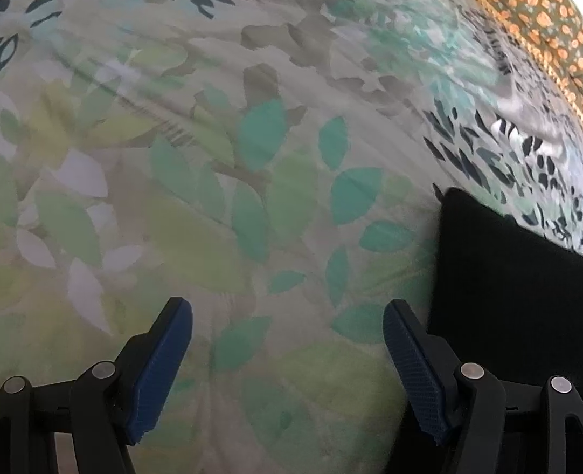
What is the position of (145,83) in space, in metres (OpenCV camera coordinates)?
(-0.099, -0.103, 0.193)

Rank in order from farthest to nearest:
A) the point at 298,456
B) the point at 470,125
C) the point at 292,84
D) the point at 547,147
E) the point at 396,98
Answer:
the point at 547,147, the point at 470,125, the point at 396,98, the point at 292,84, the point at 298,456

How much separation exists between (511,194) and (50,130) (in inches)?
18.08

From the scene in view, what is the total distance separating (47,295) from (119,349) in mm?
44

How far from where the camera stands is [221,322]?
159 mm

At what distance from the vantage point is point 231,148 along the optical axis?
0.661 ft

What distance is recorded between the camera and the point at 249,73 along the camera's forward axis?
0.234 metres

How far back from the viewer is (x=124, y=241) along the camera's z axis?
0.154 metres

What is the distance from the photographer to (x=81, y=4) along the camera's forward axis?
7.49 inches

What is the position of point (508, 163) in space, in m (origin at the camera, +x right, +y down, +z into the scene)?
(0.295, -0.095, 0.372)

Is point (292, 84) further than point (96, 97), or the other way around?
point (292, 84)

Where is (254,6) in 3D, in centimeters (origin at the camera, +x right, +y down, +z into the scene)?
(-3.7, -23.2, 27.6)

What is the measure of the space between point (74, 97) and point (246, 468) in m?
0.236

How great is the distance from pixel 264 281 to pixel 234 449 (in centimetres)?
9.0

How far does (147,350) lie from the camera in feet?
0.272

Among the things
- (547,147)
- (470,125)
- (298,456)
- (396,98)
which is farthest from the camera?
(547,147)

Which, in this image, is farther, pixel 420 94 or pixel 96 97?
pixel 420 94

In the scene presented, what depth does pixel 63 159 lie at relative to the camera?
0.502 ft

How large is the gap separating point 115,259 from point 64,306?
0.036 meters

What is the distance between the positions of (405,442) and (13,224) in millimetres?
252

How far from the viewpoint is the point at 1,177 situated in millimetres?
130

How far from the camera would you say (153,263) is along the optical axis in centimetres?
15.7

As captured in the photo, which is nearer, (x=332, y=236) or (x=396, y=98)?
(x=332, y=236)
